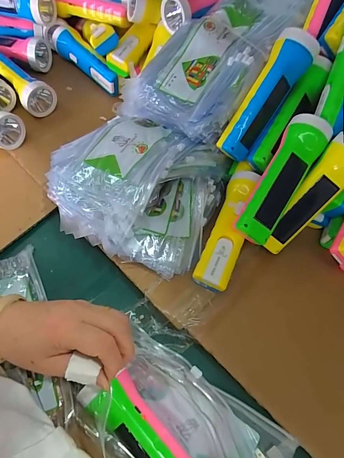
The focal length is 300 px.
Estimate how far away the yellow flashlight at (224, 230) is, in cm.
39.1
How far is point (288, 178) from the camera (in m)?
0.346
